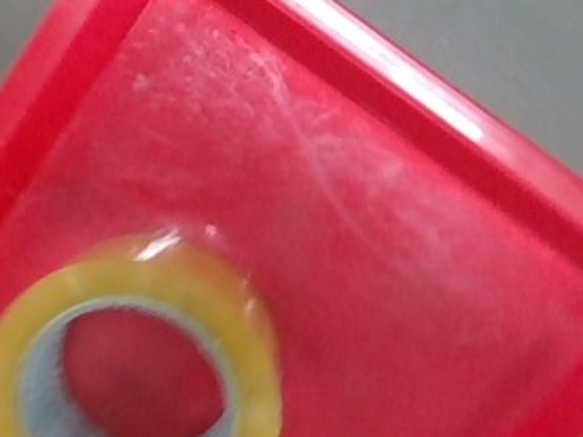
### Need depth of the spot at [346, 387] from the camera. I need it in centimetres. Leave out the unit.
33.7

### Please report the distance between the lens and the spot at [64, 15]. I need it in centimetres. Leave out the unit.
28.5

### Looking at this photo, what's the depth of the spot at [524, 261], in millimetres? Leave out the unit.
326

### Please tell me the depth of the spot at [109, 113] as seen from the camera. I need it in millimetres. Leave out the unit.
320

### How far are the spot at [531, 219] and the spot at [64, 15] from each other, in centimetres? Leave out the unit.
18.5

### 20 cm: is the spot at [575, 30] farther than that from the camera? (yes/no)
Yes

